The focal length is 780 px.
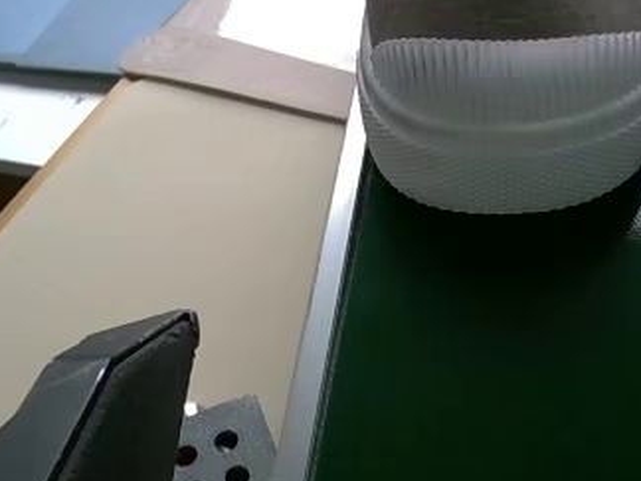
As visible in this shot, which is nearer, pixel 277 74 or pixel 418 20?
pixel 418 20

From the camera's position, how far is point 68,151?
0.290 metres

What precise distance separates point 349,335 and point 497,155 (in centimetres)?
4.7

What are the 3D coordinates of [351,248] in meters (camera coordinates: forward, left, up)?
(0.164, -0.007, -0.002)

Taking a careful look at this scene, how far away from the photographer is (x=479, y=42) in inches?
5.91

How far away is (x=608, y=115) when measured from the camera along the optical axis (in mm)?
150

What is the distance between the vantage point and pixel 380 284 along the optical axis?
157 mm

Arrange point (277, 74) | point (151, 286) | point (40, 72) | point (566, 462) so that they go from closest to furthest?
1. point (566, 462)
2. point (151, 286)
3. point (277, 74)
4. point (40, 72)

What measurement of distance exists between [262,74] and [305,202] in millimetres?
70

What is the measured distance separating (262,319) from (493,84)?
104 millimetres

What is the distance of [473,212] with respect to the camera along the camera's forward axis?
16.5cm

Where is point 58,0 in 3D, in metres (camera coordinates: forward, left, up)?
(0.506, 0.160, 0.147)

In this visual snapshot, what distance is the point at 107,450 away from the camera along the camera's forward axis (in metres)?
0.073

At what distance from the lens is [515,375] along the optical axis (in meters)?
0.138

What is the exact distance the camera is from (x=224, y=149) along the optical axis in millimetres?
278

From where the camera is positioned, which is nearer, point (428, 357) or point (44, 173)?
point (428, 357)

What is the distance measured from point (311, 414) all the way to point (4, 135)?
0.356m

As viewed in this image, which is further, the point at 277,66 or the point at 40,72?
the point at 40,72

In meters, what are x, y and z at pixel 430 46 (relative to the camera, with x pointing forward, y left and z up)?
(0.152, -0.021, 0.038)

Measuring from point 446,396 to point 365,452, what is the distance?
0.059ft

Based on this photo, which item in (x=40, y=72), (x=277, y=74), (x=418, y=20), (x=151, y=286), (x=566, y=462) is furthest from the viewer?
(x=40, y=72)

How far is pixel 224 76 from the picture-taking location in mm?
302

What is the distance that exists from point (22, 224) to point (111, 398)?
0.680 feet
